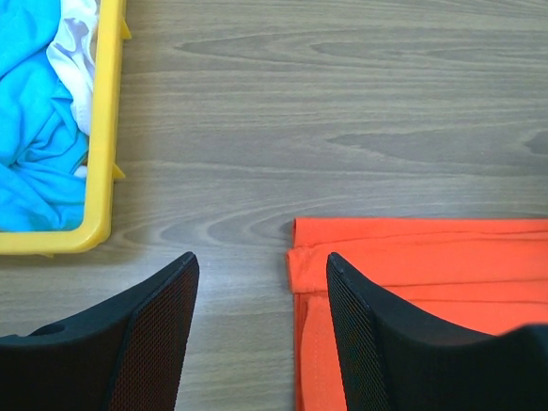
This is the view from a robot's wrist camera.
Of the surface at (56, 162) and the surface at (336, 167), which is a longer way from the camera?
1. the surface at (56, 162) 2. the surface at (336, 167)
2. the surface at (336, 167)
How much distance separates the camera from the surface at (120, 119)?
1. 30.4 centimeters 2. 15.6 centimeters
1. 30.4 centimeters
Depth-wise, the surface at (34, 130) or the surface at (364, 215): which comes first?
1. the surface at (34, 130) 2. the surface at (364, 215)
1. the surface at (34, 130)
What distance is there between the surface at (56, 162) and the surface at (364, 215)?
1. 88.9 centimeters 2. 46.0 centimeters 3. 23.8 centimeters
3. 23.8 centimeters
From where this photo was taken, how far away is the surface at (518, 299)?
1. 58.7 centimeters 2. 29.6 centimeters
2. 29.6 centimeters
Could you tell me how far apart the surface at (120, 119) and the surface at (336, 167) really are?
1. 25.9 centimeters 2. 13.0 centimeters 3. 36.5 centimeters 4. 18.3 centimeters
4. 18.3 centimeters
